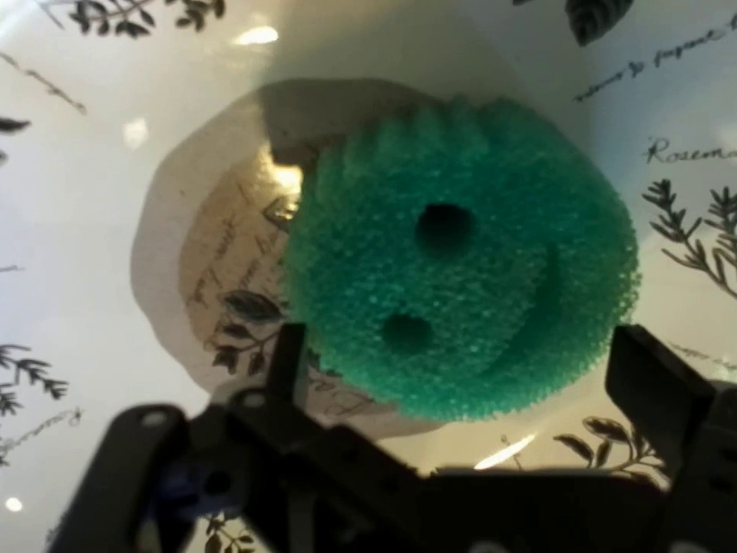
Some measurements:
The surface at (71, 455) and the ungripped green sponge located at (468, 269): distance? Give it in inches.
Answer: 7.2in
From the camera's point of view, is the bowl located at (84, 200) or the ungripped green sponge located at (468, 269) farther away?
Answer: the bowl
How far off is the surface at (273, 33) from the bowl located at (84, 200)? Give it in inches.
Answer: 3.3in
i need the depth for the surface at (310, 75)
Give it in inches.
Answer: 6.4in
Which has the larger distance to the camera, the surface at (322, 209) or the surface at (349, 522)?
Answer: the surface at (322, 209)
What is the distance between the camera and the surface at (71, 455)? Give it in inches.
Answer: 8.9in
